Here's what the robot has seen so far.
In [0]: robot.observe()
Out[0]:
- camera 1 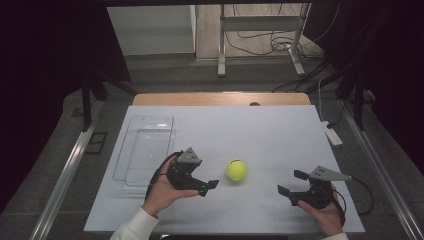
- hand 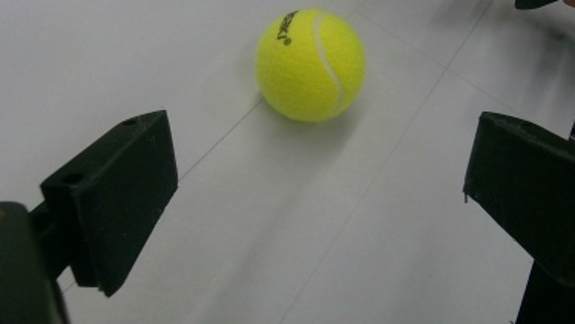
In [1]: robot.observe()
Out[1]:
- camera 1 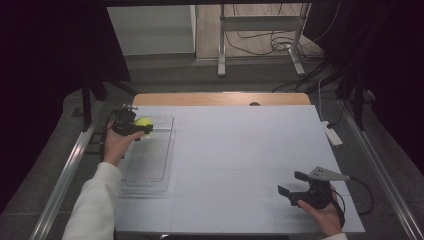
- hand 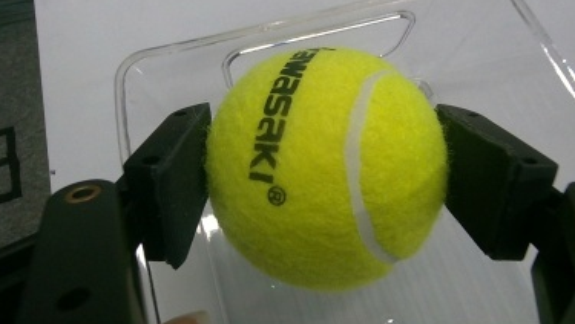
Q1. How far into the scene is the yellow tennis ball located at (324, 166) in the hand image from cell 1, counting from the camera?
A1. 7.7 cm

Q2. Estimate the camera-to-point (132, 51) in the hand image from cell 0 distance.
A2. 23.1 cm

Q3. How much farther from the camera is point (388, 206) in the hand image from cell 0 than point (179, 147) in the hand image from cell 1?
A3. 12.3 cm

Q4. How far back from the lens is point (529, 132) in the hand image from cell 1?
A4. 19.0 cm

